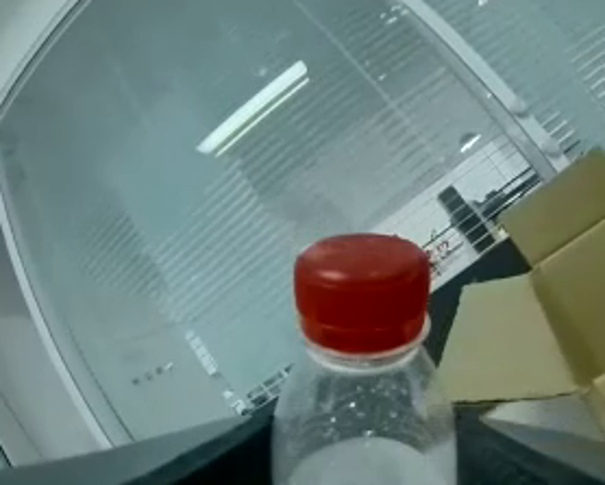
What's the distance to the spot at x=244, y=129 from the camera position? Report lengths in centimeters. 70.9 centimeters
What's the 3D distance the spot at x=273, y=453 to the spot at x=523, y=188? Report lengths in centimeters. 63.2 centimeters
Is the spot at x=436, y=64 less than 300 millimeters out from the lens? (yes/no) No
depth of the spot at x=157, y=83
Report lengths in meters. 0.786 meters
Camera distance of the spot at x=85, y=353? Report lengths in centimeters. 85.3 centimeters
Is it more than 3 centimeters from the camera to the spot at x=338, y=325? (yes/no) Yes
